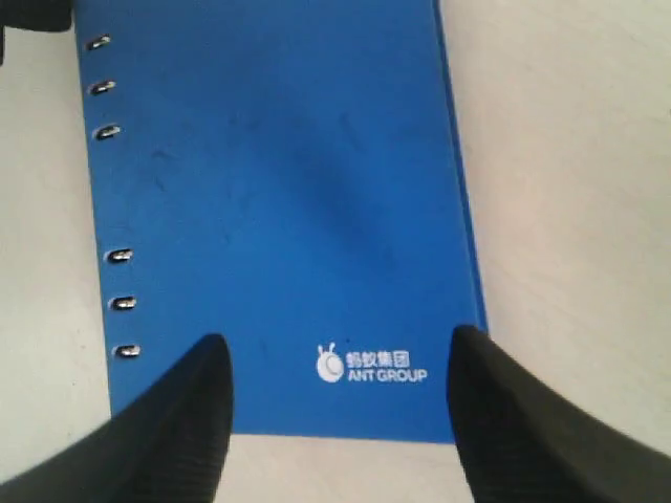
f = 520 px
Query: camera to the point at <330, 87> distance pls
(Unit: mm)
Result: Looks like 164 mm.
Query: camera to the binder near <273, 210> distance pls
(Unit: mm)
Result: Looks like 173 mm.
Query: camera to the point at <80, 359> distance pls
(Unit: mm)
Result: Looks like 259 mm.
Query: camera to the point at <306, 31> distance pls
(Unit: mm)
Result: Looks like 169 mm.
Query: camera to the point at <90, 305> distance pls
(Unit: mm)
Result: Looks like 255 mm.
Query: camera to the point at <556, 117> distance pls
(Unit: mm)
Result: Looks like 142 mm.
